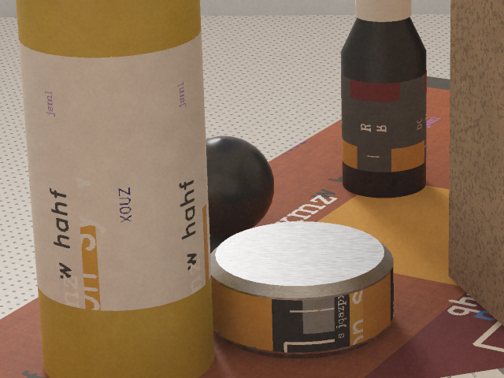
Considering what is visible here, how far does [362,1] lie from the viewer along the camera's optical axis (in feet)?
3.176

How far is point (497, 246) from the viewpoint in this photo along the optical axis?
0.820 m

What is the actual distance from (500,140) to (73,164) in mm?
191

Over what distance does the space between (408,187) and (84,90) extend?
306 millimetres

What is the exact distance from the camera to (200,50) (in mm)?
757

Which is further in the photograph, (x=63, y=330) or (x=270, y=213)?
(x=270, y=213)

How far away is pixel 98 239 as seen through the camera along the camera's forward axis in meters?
0.752

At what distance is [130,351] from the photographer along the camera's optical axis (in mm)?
770

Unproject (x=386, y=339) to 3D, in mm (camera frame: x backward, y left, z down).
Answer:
(-823, -61, 68)

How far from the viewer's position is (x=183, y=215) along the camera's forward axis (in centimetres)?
76.2

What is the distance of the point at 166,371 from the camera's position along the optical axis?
2.553ft

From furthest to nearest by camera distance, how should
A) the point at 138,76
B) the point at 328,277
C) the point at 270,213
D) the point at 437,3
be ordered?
the point at 437,3, the point at 270,213, the point at 328,277, the point at 138,76

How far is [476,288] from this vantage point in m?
0.850

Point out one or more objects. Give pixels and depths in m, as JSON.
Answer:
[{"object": "ball", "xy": [236, 185], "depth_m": 0.917}, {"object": "can", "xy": [302, 289], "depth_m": 0.794}]

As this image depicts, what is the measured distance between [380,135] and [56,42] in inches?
11.53

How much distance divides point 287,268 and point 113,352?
93mm

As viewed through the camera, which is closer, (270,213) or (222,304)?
(222,304)

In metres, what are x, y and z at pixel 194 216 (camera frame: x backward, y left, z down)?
(-0.769, 0.024, 0.011)
